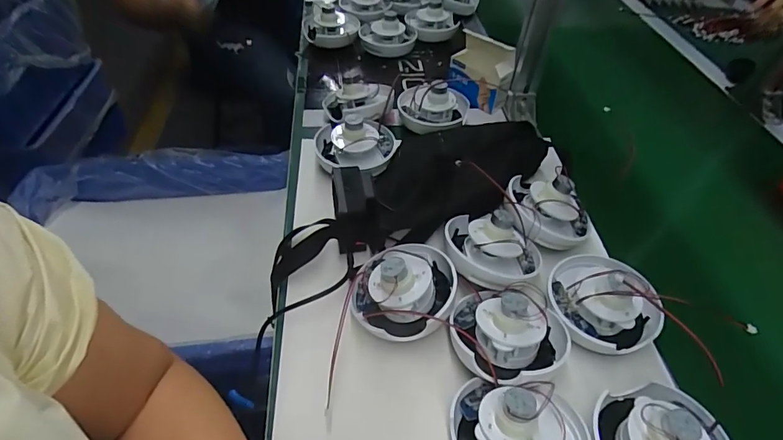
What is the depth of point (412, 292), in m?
0.41
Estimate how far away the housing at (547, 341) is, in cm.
40.8
